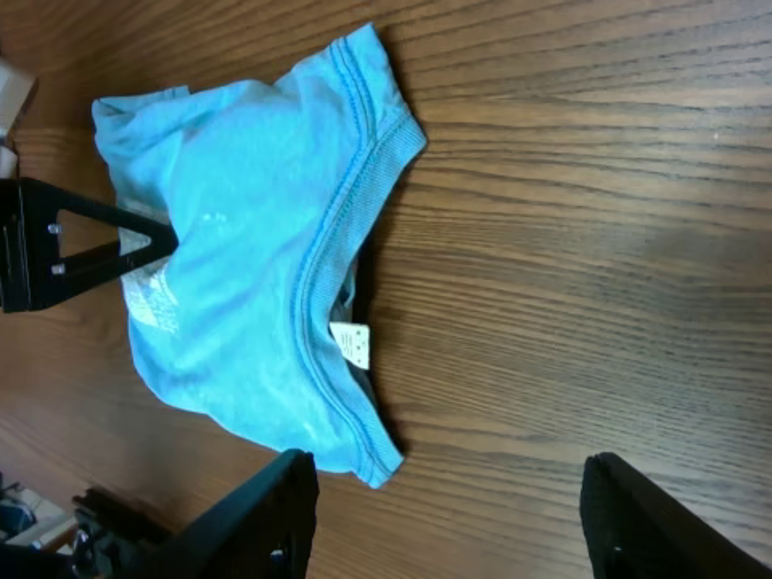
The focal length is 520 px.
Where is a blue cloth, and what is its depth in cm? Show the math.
Location: (267, 163)
Edge pixels: (250, 80), (315, 461)
Size in the image = √((315 - 250)² + (461 - 80)²) = 387 px
True size ≈ 22.6 cm
Depth = focal length × true size / size in the image = 520 × 22.6 / 387 = 30.4 cm
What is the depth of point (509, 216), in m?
0.247
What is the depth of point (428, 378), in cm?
29.4
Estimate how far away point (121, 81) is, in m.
0.365
